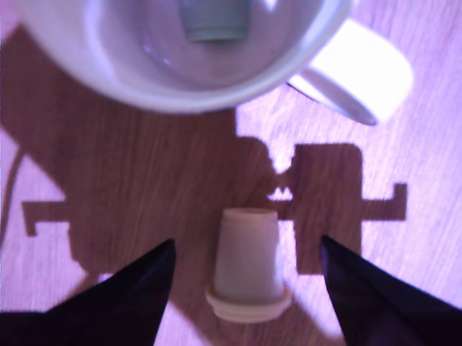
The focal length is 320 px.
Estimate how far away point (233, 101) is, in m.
0.073
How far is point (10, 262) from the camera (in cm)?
16.9
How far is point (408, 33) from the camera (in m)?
0.138
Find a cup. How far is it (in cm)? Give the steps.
Pixel: (302, 42)
Endpoints: (57, 62), (406, 62)
Span in the image = 406 - 57 = 349 px
Real span ≈ 8.2 cm
Depth = focal length · real span / span in the image = 320 · 8.2 / 349 = 7.5 cm
